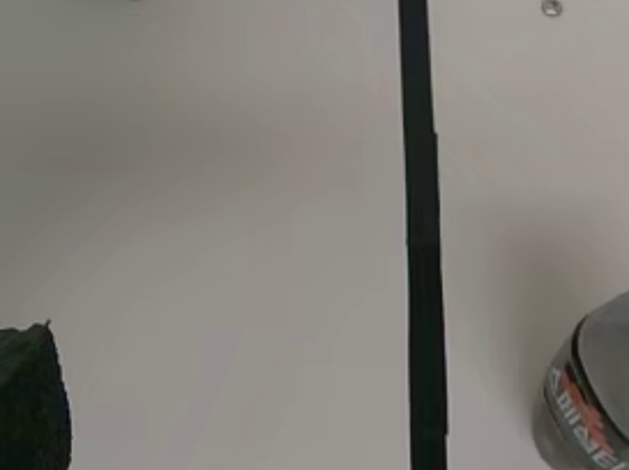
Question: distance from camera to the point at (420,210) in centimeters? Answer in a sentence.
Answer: Its depth is about 51.0 centimetres.

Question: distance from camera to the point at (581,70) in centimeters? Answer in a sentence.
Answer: Its depth is about 54.8 centimetres.

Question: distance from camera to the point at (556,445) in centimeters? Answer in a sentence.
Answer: Its depth is about 41.9 centimetres.

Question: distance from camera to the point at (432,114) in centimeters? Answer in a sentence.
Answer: Its depth is about 53.6 centimetres.

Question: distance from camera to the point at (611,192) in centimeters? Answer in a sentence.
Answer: Its depth is about 51.2 centimetres.

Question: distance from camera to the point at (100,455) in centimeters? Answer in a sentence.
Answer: Its depth is about 45.6 centimetres.

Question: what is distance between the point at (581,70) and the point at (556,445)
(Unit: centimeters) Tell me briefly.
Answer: Around 24.6 centimetres.

